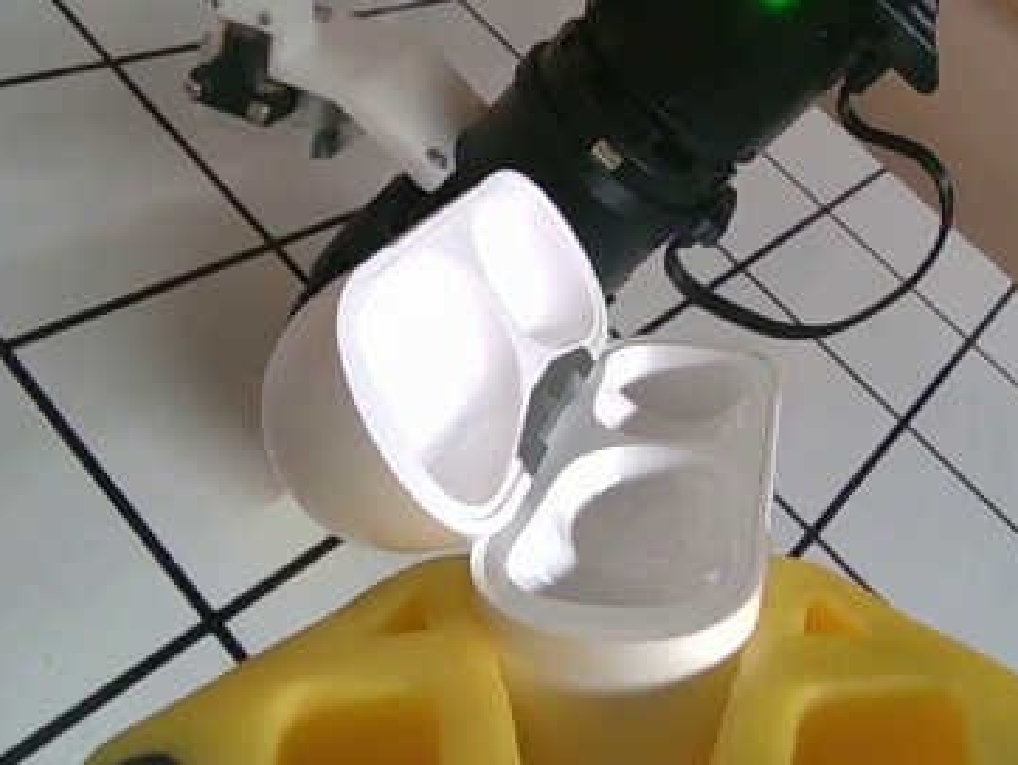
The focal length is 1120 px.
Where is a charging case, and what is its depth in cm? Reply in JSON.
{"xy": [451, 395], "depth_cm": 9.0}
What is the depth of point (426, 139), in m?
0.28
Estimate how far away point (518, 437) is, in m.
0.09
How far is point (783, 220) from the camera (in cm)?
56.7
